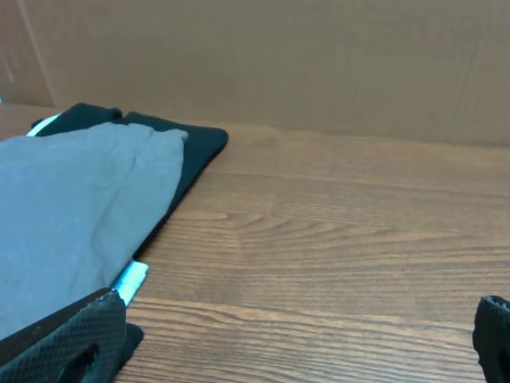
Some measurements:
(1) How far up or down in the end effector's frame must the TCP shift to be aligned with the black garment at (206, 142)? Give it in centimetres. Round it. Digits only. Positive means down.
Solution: 10
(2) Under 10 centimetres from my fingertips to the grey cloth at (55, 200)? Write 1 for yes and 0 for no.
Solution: 0
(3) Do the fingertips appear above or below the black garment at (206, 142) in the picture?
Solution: below
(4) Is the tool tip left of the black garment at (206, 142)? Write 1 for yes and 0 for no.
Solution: 0
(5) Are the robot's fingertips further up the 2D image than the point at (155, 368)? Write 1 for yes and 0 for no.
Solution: 1
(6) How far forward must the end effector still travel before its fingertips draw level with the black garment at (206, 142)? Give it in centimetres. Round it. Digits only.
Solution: 40
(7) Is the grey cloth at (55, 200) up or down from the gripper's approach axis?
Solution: down
